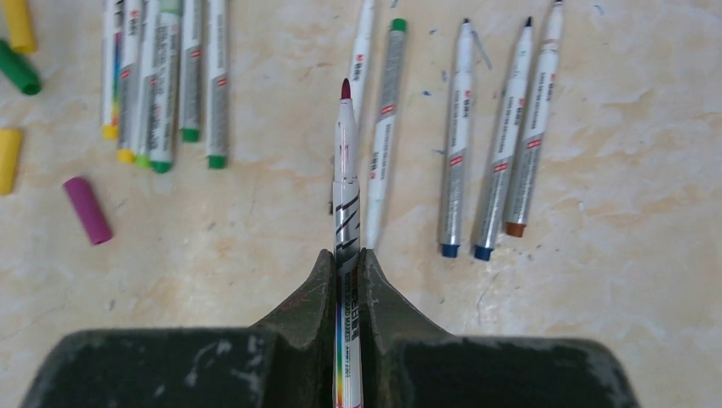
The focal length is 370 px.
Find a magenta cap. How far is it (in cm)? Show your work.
Location: (78, 189)
Edge pixels: (73, 177), (104, 242)
Span in the image = √((104 - 73)² + (242 - 177)²) = 72 px
True span ≈ 4.3 cm
Distance = focal length × true span / span in the image = 370 × 4.3 / 72 = 22.1 cm
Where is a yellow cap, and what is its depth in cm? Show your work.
Location: (11, 135)
Edge pixels: (11, 129), (11, 192)
Span in the image = 192 - 129 = 63 px
True span ≈ 4.0 cm
Distance = focal length × true span / span in the image = 370 × 4.0 / 63 = 23.5 cm
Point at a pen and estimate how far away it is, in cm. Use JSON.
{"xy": [512, 101], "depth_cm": 19.6}
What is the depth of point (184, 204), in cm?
22.4
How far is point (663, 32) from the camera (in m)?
0.20
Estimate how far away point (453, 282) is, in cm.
20.9
